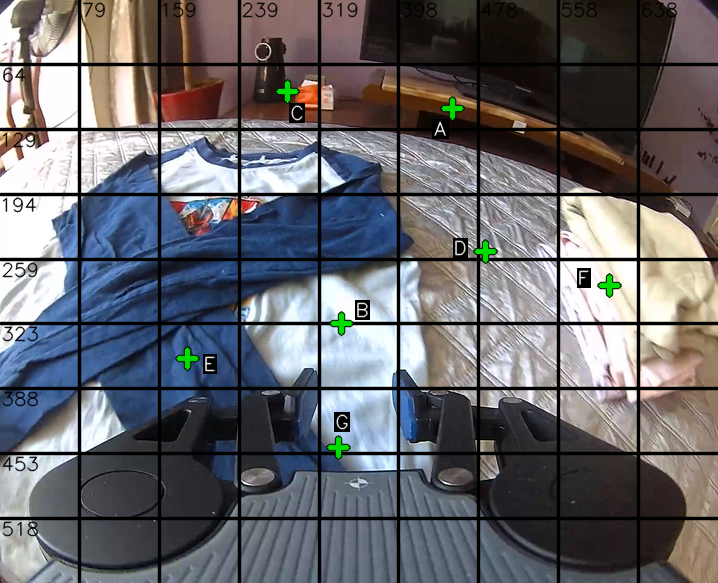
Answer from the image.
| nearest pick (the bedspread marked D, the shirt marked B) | the shirt |
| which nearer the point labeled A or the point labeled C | the point labeled A |
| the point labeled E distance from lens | 17.9 cm |
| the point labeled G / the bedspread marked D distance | 22.3 cm |
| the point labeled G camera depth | 16.4 cm |
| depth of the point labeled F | 20.1 cm |
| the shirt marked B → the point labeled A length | 84.7 cm |
